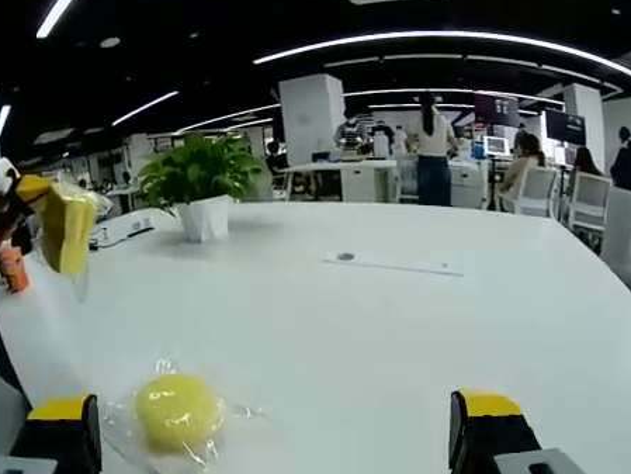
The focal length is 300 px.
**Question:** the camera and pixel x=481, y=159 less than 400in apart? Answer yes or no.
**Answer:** yes

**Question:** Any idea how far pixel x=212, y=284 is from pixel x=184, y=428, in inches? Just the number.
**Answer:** 14.8

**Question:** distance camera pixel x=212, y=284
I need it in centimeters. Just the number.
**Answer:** 54.8

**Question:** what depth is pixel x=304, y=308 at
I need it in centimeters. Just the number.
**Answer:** 44.6

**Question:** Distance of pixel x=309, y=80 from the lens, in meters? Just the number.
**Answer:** 5.280

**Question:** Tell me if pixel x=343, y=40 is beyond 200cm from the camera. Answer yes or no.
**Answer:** yes

